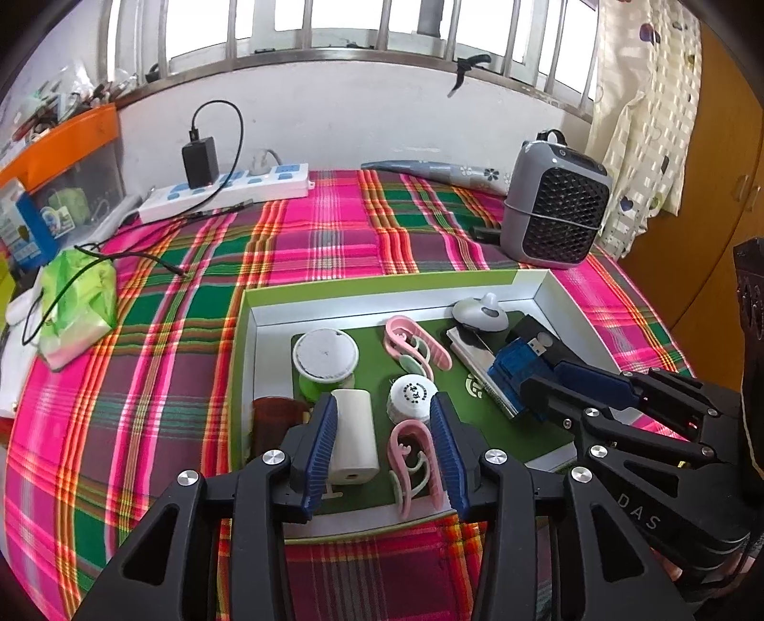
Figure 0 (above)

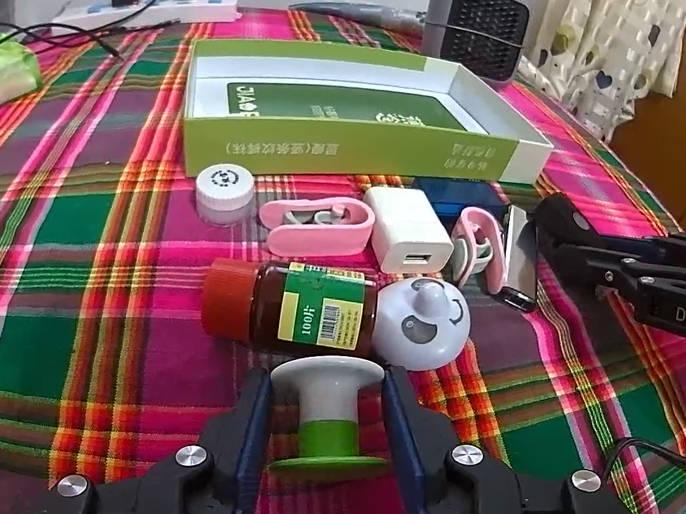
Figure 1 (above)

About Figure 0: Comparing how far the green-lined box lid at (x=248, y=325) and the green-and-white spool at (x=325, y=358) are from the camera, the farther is the green-lined box lid.
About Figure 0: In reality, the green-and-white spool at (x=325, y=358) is 3cm wide.
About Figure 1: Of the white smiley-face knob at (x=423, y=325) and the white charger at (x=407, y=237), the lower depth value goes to the white smiley-face knob.
